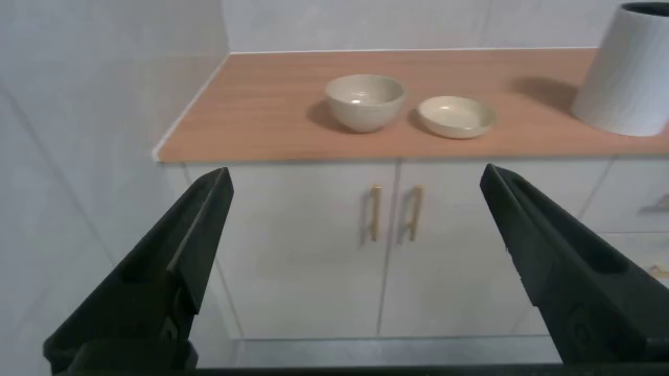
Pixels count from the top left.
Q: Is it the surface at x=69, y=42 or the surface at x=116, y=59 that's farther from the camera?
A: the surface at x=116, y=59
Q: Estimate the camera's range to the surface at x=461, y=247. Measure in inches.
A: approx. 28.8 inches
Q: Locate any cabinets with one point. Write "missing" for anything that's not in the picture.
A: x=314, y=240
